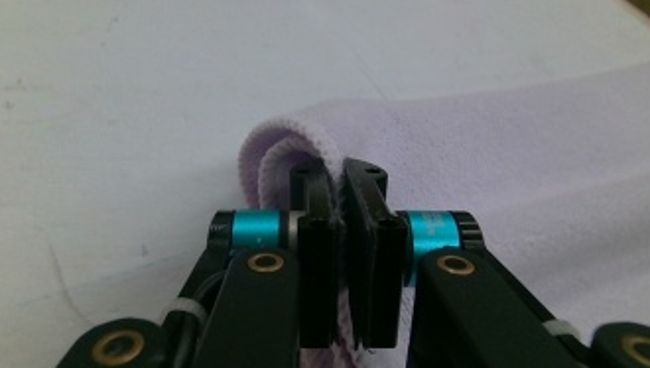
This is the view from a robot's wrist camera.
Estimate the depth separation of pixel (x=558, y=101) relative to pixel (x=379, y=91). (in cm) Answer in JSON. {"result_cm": 3.3}
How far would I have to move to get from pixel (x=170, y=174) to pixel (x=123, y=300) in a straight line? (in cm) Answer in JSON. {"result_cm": 4.4}
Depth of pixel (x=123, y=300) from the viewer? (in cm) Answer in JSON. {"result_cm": 11.0}
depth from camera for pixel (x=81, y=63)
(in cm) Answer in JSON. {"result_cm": 15.4}
